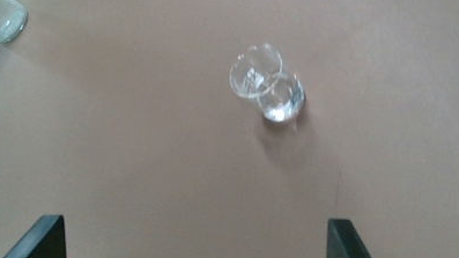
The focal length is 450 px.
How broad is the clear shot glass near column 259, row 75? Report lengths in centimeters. 4.7
